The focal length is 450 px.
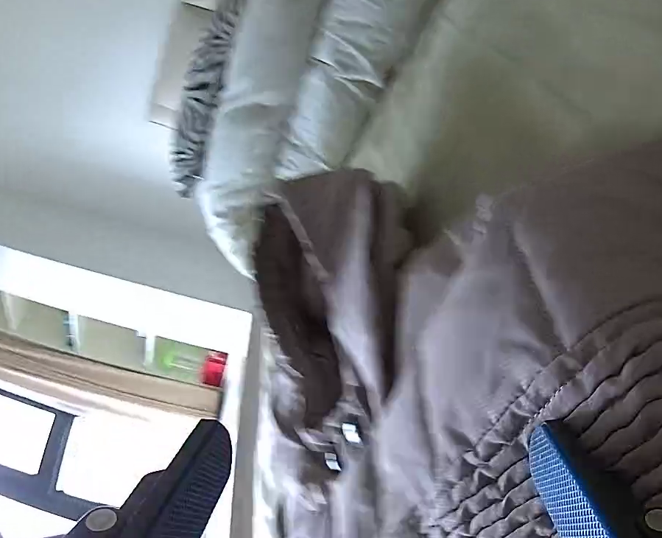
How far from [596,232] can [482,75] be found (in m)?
0.26

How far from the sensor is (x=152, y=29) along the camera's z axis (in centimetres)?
146.0

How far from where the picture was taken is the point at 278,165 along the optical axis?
0.77 metres

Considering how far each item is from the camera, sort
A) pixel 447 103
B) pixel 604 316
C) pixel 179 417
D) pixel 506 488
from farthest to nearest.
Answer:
pixel 179 417, pixel 447 103, pixel 506 488, pixel 604 316

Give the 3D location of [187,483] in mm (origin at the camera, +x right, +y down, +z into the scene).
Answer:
(-31, 44, 84)

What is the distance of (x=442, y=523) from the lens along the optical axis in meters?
0.15

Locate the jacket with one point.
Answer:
[467, 422]

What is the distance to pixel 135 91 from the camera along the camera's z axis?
1.62 m

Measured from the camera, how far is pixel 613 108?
0.587 ft

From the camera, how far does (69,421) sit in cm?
217.2

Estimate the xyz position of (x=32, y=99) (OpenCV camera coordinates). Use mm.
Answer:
(-1338, -767, 1607)

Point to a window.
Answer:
[4,459]

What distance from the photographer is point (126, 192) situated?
1.96 meters

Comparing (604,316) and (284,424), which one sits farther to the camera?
(284,424)

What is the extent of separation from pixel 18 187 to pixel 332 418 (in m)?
2.31

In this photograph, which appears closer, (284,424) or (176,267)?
(284,424)

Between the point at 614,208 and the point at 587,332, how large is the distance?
47 mm

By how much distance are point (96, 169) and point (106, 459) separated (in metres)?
1.49

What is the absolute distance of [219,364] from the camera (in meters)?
2.27
